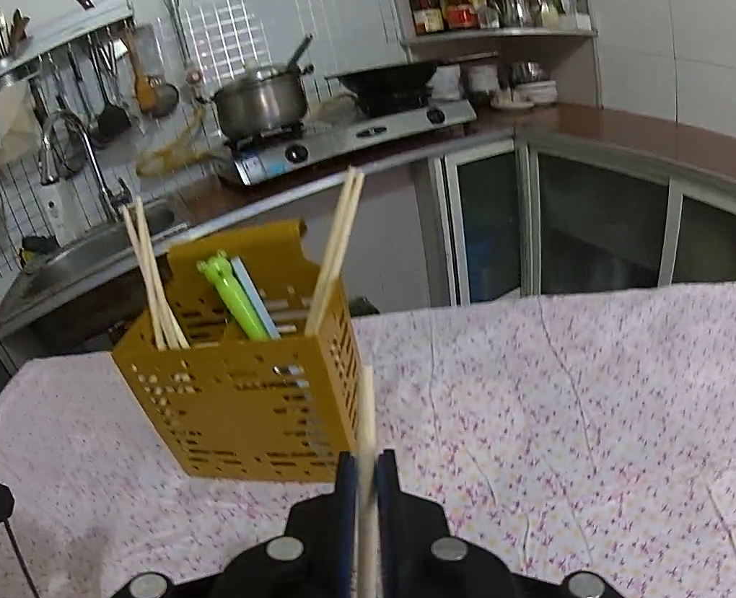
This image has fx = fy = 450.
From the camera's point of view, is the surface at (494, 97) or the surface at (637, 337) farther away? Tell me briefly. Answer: Looks like the surface at (494, 97).
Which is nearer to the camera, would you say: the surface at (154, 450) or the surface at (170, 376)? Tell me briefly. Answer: It's the surface at (170, 376).
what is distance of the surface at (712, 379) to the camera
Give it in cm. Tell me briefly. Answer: 29.6cm from the camera.
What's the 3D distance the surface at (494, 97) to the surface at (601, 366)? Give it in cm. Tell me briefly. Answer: My estimate is 153.3cm.
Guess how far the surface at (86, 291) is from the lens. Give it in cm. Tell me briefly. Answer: 87.6cm.
